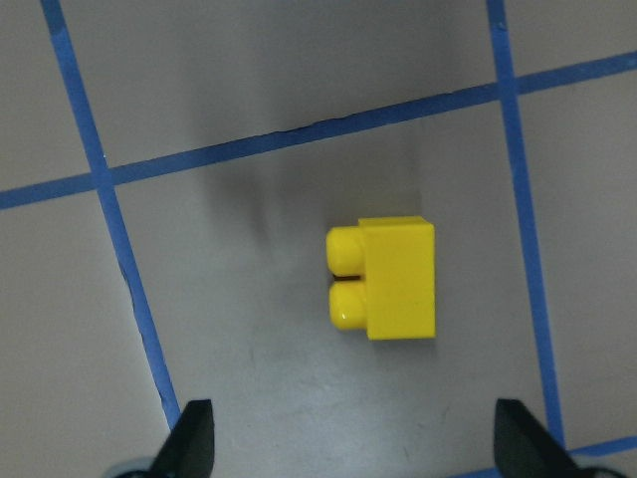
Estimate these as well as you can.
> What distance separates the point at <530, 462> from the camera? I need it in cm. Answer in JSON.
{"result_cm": 12.0}
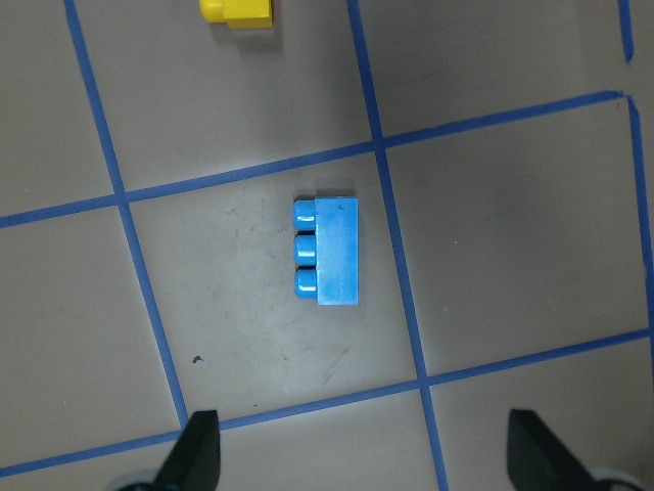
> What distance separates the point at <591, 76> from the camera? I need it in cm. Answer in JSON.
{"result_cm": 43.1}
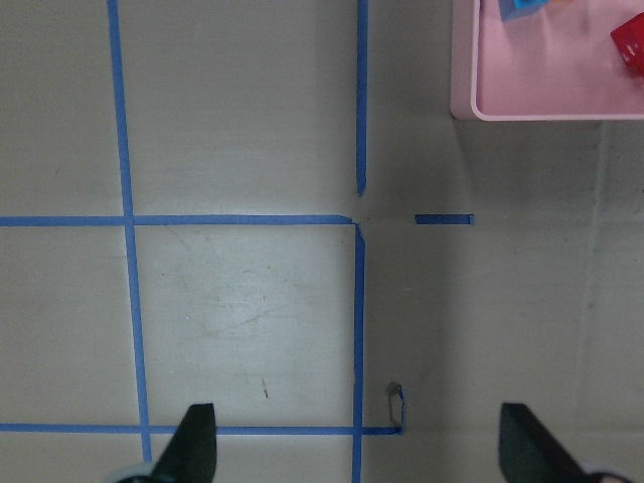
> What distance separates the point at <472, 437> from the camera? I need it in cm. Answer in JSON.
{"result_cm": 52.3}
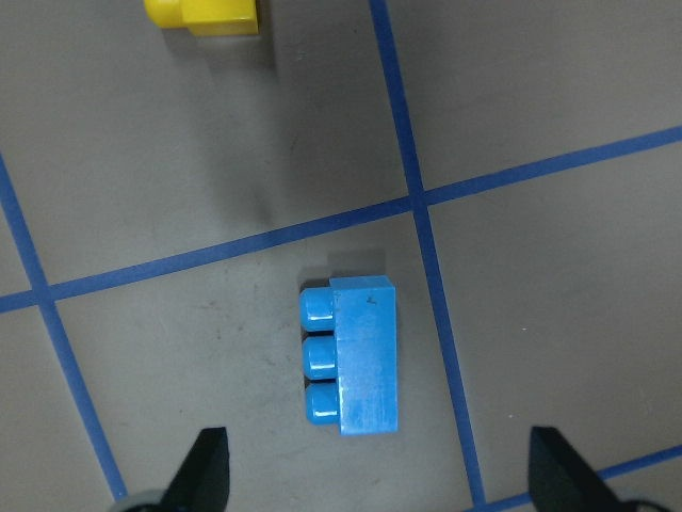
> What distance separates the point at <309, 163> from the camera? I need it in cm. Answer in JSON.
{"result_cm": 30.2}
